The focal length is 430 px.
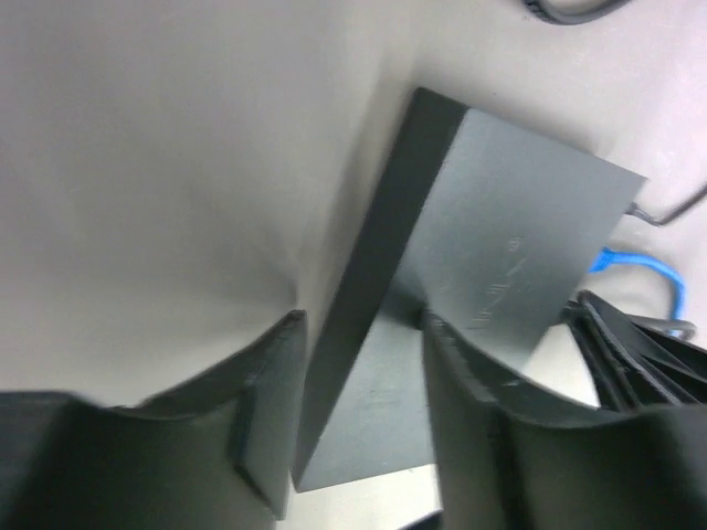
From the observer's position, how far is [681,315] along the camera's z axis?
32.7 centimetres

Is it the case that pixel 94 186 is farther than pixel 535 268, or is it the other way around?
pixel 535 268

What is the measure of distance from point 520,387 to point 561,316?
16.3cm

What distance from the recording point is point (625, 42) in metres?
0.155

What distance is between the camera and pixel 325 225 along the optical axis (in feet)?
0.460

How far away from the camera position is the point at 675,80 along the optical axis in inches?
7.03

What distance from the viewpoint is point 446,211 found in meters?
0.130

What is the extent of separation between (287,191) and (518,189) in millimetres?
73

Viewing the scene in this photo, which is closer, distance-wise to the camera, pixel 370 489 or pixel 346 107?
pixel 346 107

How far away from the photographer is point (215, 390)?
8.1 cm

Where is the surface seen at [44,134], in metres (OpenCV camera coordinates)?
(-0.069, -0.029, 0.094)

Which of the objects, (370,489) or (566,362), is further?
(566,362)

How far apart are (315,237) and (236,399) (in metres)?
0.074

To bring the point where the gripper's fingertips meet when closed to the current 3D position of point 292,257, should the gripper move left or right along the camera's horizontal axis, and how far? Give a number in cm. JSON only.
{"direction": "left", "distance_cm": 2.3}

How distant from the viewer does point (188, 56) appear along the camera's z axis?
0.321 feet

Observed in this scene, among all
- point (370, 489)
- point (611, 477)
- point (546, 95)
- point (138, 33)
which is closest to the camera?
point (611, 477)

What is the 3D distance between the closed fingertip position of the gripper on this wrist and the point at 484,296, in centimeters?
4.7

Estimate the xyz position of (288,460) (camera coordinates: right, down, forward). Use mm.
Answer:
(-20, 55, 121)

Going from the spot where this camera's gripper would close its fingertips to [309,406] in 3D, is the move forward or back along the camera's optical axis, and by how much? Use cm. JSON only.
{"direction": "forward", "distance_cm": 2.1}

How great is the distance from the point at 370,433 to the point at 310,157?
0.114 m

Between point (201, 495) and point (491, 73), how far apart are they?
0.137 metres

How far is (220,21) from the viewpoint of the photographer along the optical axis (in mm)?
97

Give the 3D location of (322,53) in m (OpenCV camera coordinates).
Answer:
(-0.010, -0.055, 0.111)

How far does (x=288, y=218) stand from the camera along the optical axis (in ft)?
0.435

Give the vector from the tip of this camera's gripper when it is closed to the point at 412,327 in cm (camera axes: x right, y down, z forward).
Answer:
(1.8, 0.3, 0.3)

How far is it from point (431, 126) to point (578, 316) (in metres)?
0.155

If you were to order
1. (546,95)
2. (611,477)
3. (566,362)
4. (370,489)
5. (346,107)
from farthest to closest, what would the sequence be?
(566,362) > (370,489) > (546,95) > (346,107) > (611,477)
